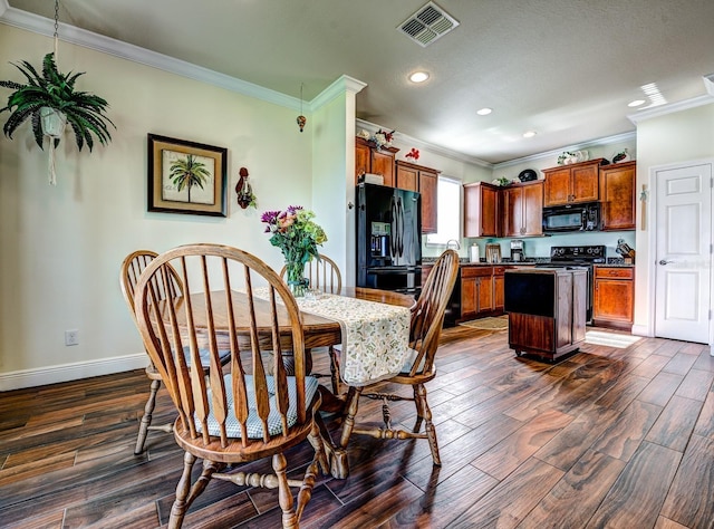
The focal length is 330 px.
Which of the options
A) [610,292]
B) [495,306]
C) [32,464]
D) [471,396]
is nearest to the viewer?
[32,464]

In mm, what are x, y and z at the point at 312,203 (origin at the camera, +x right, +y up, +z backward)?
(-512, 706, -3814)

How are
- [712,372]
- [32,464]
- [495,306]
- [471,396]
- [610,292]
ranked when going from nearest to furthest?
1. [32,464]
2. [471,396]
3. [712,372]
4. [610,292]
5. [495,306]

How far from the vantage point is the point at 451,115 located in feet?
13.4

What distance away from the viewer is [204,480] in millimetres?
1166

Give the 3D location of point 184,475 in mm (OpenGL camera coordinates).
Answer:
(-559, -686, -1065)

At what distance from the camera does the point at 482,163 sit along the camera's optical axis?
6102 millimetres

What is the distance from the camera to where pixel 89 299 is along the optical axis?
264 centimetres

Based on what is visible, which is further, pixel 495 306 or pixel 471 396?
pixel 495 306

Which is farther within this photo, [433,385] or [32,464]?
[433,385]

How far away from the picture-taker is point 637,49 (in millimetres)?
2762

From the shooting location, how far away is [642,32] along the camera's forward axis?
256 centimetres

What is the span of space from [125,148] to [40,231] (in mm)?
893

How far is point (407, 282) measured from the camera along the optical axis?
3715 millimetres

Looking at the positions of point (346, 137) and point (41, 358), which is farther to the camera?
point (346, 137)

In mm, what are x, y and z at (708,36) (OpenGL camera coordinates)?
(2764, 1791, -2578)

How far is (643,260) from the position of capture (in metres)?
4.03

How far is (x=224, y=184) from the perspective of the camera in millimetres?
3225

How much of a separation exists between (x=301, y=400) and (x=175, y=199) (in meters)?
2.62

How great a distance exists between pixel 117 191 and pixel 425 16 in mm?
2795

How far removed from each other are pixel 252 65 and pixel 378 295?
251 cm

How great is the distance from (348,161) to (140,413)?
267cm

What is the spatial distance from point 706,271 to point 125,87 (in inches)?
238
